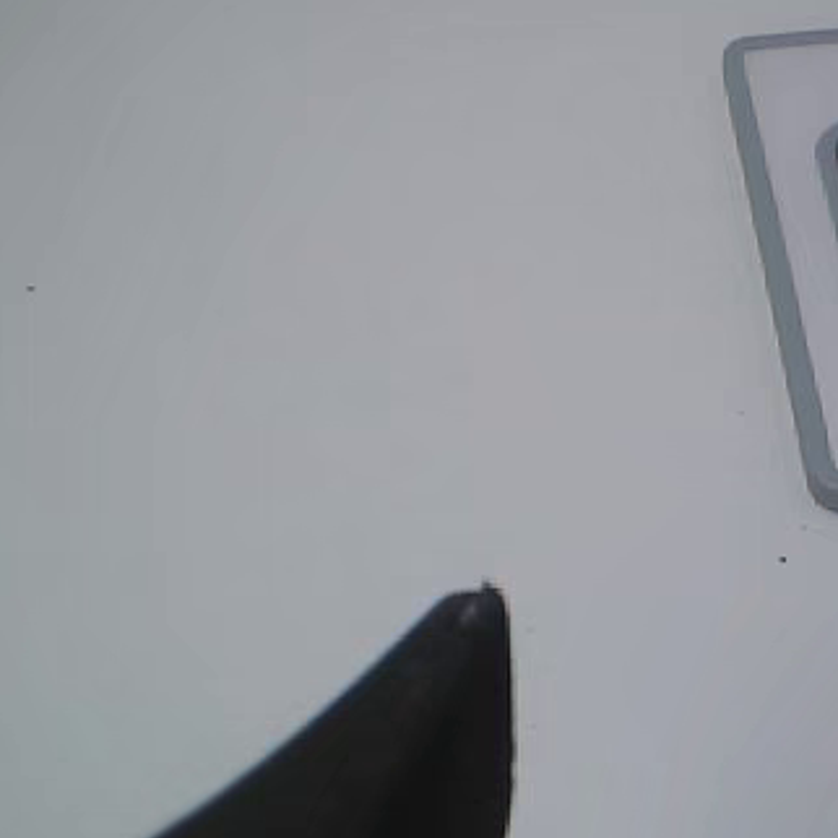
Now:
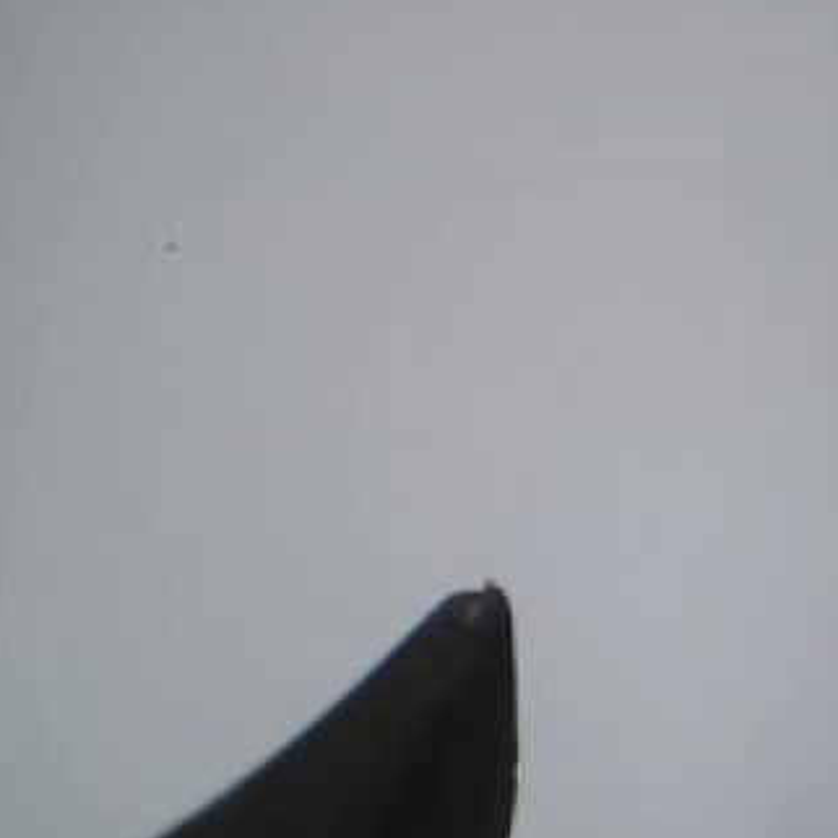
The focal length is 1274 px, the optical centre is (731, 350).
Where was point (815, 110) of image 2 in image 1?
[676, 152]
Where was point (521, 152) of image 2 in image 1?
[392, 193]
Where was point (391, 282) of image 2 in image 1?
[256, 306]
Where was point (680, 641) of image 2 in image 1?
[552, 614]
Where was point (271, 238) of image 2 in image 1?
[134, 273]
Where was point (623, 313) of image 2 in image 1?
[492, 324]
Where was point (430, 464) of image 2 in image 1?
[290, 466]
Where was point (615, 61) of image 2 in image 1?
[484, 118]
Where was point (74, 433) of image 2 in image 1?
out of view
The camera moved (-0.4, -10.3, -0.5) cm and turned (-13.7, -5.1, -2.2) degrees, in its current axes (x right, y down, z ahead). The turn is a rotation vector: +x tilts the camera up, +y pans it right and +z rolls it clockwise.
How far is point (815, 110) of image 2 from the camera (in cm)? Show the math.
Match in image 1: (676, 152)
Lens distortion: small
Without the rotation = (676, 152) rotated by (13.7, 5.1, 2.2) degrees = (804, -179)
Shift in y = -179 - 110 = -289 px
Pixels from centre = -179 - 350 = -529 px
Depth = (focal length × move down - pixels from centre × move ahead) / shift = (1274 × (-10.3) - (-529) × (-0.5)) / (-289) = (-13122.2 - 264.5) / (-289) = -13386.7 / (-289) = 46.3 cm
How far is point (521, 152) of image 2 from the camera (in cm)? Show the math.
Match in image 1: (392, 193)
Lens distortion: small
Without the rotation = (392, 193) rotated by (13.7, 5.1, 2.2) degrees = (507, -137)
Shift in y = -137 - 152 = -289 px
Pixels from centre = -137 - 350 = -487 px
Depth = (focal length × move down - pixels from centre × move ahead) / shift = (1274 × (-10.3) - (-487) × (-0.5)) / (-289) = (-13122.2 - 243.5) / (-289) = -13365.7 / (-289) = 46.2 cm
